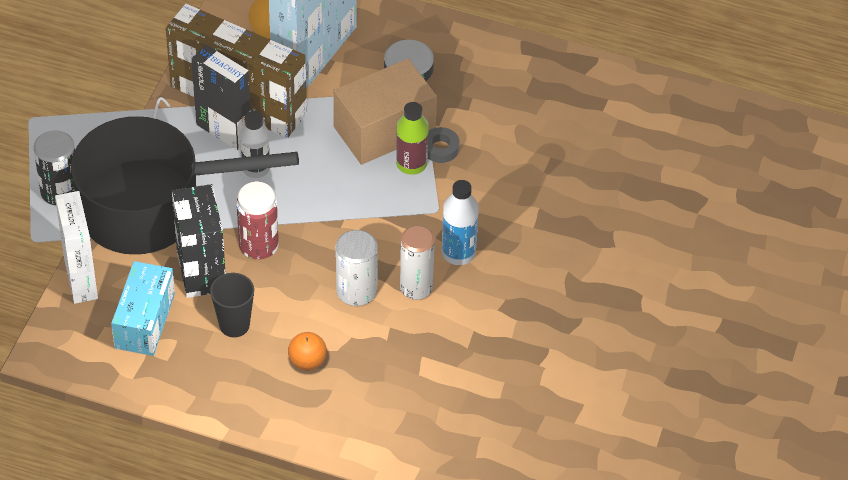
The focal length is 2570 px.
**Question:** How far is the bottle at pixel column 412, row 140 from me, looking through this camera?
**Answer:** ~4.22 meters

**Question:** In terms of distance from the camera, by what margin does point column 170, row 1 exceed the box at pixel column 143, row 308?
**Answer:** ~1.47 meters

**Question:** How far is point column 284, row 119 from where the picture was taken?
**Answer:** ~4.29 meters

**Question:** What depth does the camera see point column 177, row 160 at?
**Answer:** ~4.25 meters

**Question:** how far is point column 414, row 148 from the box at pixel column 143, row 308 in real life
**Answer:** ~0.54 meters

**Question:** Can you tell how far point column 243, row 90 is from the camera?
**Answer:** ~4.22 meters

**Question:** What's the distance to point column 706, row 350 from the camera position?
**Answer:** ~4.08 meters

